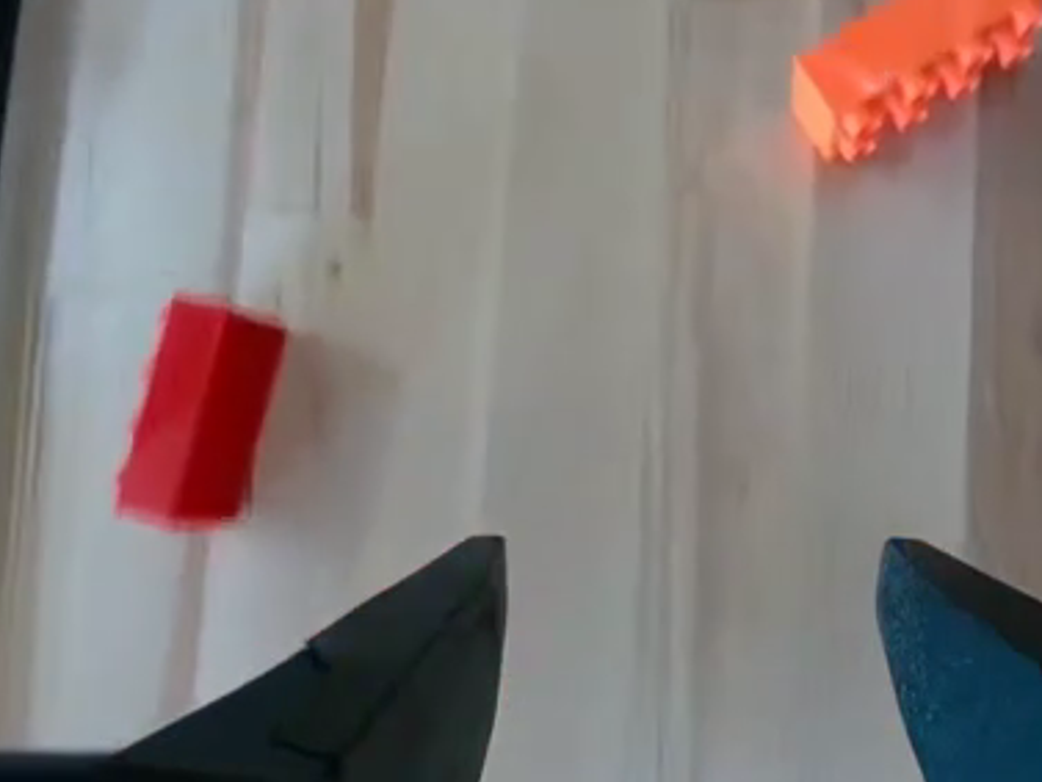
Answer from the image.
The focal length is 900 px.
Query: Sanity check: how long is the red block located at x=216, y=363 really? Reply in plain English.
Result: It's 2.5 inches long.
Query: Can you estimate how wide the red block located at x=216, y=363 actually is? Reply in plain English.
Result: Around 1.3 inches across.
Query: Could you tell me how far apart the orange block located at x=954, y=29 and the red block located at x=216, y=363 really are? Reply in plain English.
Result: Looks like 8.4 inches.
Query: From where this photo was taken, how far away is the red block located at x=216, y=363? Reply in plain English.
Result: Close to 9.8 inches.
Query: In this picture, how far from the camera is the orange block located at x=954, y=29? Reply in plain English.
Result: Depth: 8.5 inches.
